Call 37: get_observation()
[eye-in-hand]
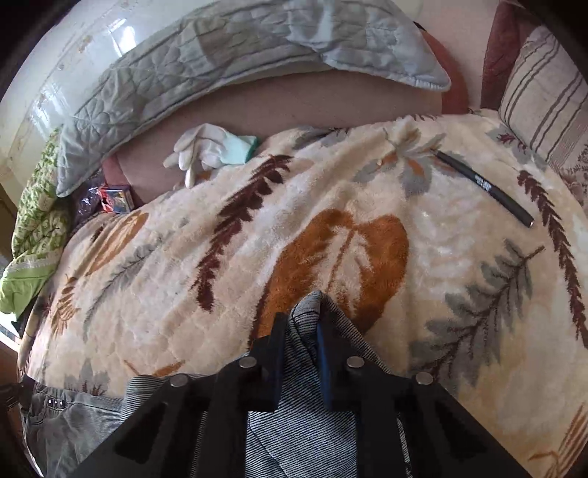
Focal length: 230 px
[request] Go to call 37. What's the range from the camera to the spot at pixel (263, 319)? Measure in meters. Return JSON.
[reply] {"value_m": 0.163}
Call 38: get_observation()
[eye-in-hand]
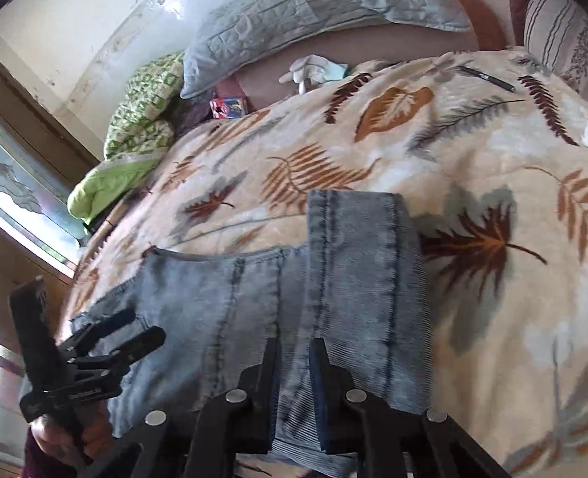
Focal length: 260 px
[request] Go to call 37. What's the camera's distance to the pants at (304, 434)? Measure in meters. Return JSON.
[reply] {"value_m": 0.094}
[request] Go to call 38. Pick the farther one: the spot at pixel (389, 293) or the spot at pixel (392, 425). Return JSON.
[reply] {"value": "spot at pixel (389, 293)"}
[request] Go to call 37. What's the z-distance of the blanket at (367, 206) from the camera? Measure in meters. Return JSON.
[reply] {"value_m": 0.199}
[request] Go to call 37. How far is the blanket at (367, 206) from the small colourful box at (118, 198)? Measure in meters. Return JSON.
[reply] {"value_m": 0.463}
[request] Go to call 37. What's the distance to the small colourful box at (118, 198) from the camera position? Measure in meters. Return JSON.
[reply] {"value_m": 0.343}
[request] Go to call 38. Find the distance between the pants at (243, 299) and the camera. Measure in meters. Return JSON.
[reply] {"value_m": 0.233}
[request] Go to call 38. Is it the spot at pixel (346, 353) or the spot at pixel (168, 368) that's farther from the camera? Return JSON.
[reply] {"value": "spot at pixel (168, 368)"}
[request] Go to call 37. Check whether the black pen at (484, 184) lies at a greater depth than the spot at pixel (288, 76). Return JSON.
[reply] {"value": false}
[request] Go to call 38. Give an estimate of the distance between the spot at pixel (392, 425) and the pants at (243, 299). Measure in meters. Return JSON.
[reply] {"value_m": 0.192}
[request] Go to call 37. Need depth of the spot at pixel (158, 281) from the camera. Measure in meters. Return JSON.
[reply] {"value_m": 0.209}
